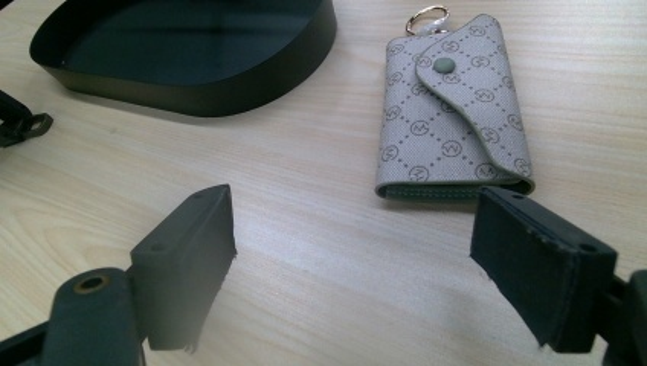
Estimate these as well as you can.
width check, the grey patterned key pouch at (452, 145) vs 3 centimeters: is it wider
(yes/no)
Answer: yes
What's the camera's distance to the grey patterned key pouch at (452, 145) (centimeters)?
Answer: 14.6
